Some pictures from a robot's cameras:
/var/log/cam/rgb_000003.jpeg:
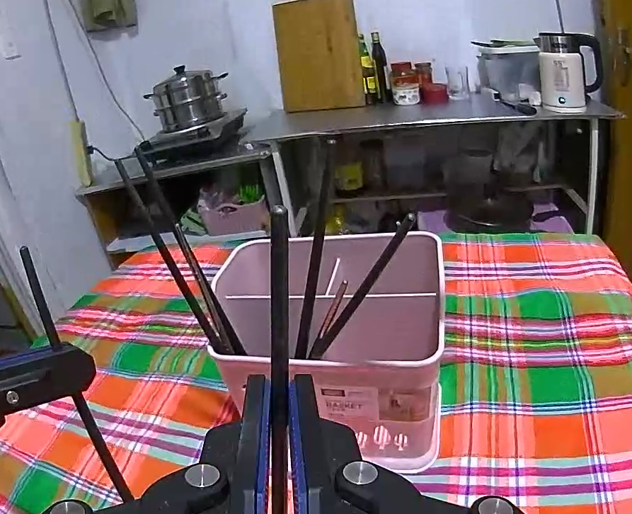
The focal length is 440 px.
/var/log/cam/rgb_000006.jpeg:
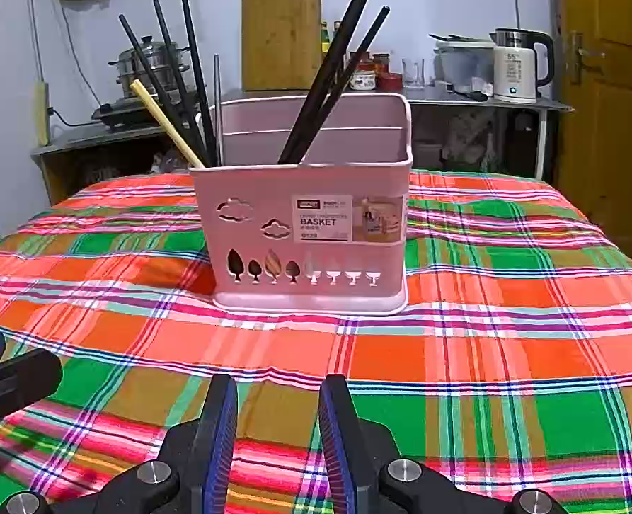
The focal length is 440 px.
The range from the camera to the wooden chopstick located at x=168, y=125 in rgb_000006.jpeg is 10 inches.
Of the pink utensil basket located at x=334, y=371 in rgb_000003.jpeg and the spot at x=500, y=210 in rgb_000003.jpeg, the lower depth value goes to the pink utensil basket located at x=334, y=371 in rgb_000003.jpeg.
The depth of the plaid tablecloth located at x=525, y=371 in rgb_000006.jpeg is 9 inches.
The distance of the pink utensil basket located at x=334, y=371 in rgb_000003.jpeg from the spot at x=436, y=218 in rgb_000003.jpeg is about 53 inches.
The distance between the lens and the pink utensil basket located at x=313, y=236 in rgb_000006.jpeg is 11 inches.
